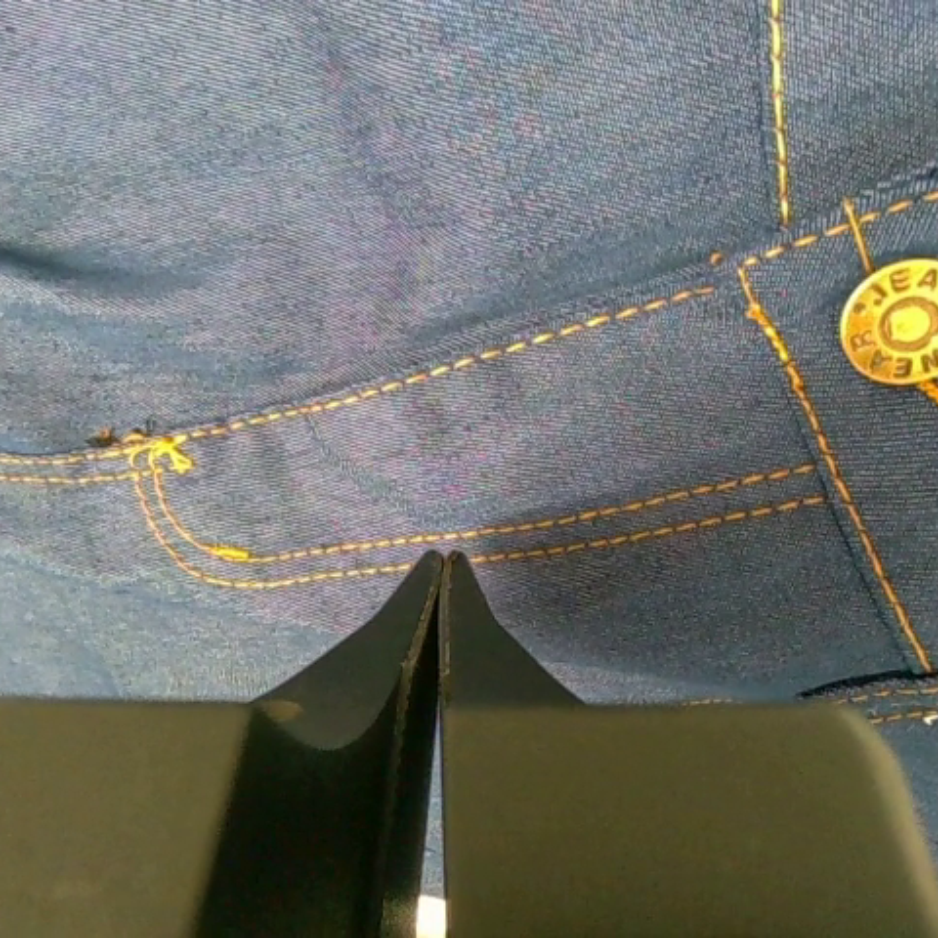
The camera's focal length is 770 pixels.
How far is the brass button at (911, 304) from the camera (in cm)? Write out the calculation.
True size ~ 2.0 cm
Edges: (911, 258), (911, 385)
Size in pixels = 385 - 258 = 127 px
Distance from the camera = focal length * true size / size in pixels = 770 * 2.0 / 127 = 12.1 cm
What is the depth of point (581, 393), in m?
0.142
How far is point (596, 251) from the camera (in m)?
0.133
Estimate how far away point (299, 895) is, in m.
0.046
